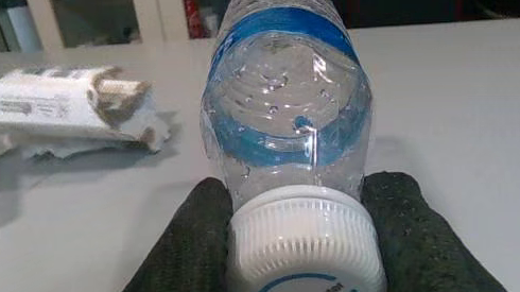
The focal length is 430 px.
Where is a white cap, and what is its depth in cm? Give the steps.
Pixel: (306, 276)
Endpoints: (228, 267), (380, 259)
Size in pixels = √((380 − 228)² + (267 − 259)²) = 152 px
Actual size ≈ 2.6 cm
Depth = focal length × actual size / size in pixels = 430 × 2.6 / 152 = 7.4 cm
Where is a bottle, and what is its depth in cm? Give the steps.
Pixel: (287, 97)
Endpoints: (214, 160), (366, 149)
Size in pixels = √((366 − 214)² + (160 − 149)²) = 152 px
Actual size ≈ 3.7 cm
Depth = focal length × actual size / size in pixels = 430 × 3.7 / 152 = 10.5 cm
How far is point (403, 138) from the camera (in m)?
0.247
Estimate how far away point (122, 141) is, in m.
0.274
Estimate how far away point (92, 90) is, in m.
0.252
